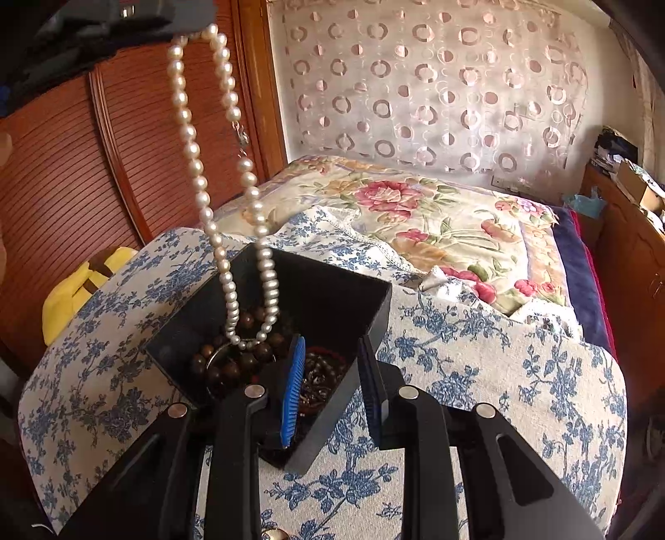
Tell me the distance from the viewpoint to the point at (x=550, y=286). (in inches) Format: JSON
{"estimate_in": 21.9}

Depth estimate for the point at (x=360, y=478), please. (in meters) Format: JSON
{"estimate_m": 0.123}

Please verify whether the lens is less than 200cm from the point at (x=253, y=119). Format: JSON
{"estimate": true}

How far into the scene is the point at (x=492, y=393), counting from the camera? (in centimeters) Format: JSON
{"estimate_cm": 14.8}

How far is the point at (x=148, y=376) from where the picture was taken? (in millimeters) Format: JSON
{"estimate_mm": 182}

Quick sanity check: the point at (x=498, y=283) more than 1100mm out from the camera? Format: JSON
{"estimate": false}

